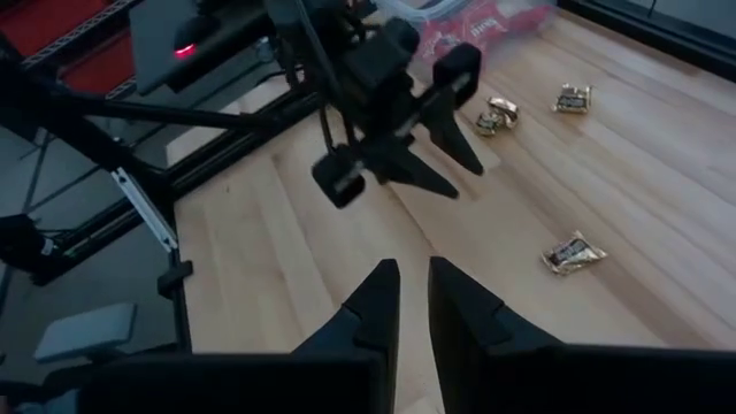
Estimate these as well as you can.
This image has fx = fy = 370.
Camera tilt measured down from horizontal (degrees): 51°
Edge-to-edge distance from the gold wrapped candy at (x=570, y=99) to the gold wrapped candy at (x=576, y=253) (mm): 164 mm
